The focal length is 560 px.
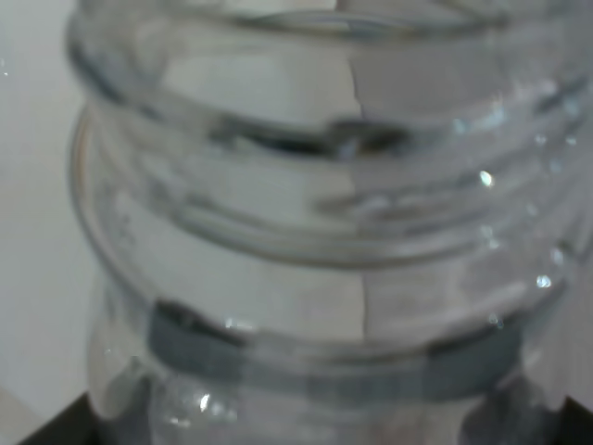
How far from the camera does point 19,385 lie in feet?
0.829

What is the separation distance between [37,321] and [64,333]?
1.5 cm

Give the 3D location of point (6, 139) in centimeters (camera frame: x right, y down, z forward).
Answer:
(-13.0, -3.7, 25.3)

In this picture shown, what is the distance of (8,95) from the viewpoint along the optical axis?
0.253 meters

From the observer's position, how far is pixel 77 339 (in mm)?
276

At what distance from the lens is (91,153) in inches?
11.41

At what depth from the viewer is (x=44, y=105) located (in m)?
0.269

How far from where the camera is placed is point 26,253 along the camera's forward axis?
0.260 meters

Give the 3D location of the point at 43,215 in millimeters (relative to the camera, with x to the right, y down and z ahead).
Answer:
(-120, -4, 267)

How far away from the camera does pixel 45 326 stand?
0.265 m

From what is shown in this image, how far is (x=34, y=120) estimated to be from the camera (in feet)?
0.870

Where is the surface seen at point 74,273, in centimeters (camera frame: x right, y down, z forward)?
(-10.9, 2.5, 27.8)

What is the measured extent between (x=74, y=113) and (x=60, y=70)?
0.81 inches

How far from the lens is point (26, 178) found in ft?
0.857
